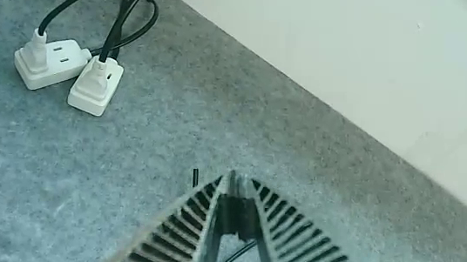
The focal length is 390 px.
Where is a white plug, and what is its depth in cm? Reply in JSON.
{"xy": [45, 63], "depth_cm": 32.0}
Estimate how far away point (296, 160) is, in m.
0.414
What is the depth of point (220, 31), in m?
0.453
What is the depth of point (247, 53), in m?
0.456
